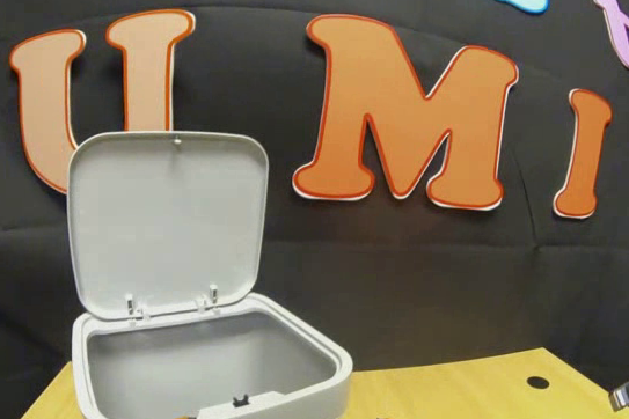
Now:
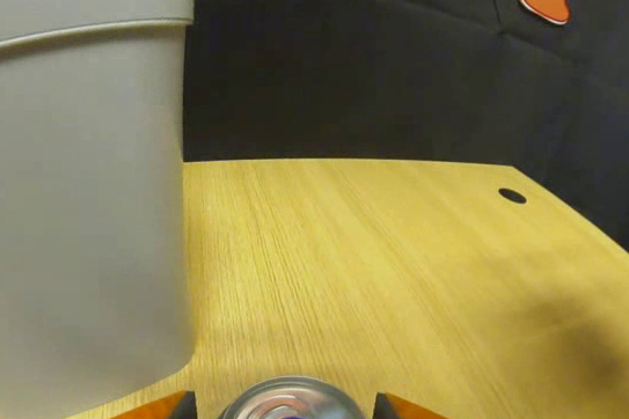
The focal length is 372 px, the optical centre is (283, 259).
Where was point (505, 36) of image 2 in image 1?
[539, 249]
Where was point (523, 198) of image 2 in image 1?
[547, 383]
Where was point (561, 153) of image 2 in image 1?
[585, 323]
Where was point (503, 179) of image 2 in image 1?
[532, 366]
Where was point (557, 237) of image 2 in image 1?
[570, 415]
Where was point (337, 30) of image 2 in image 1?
[407, 278]
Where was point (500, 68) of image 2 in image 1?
[533, 277]
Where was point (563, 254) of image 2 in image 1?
out of view
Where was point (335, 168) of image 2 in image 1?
[398, 376]
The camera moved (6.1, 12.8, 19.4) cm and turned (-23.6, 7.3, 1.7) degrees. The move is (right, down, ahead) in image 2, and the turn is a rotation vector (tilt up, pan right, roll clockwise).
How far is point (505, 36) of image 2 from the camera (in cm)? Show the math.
In image 1: (539, 249)
Lens distortion: too large to triangulate
Estimated depth ≈ 43.6 cm
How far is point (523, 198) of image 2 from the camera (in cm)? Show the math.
In image 1: (547, 383)
Lens distortion: too large to triangulate
Estimated depth ≈ 58.1 cm
